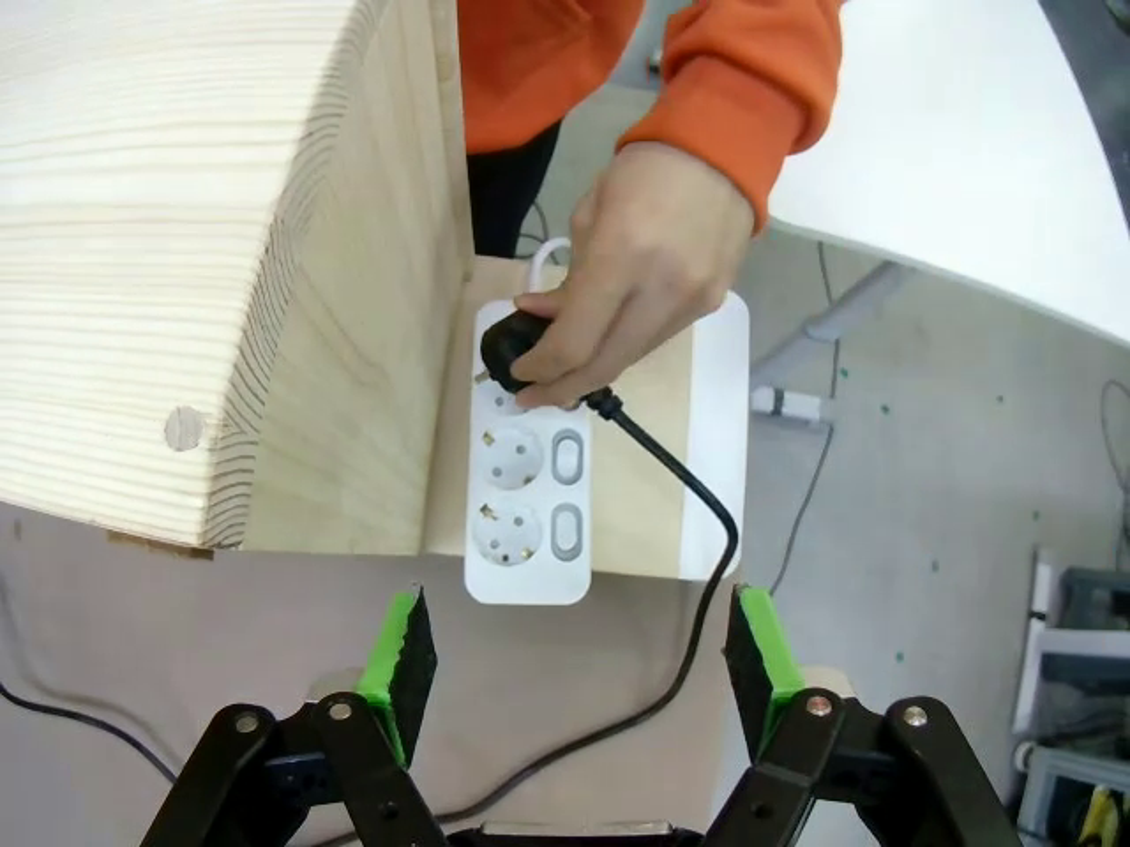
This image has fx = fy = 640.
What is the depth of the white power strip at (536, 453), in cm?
35.7
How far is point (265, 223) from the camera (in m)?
0.103
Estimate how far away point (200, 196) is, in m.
0.102
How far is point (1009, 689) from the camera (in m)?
1.362
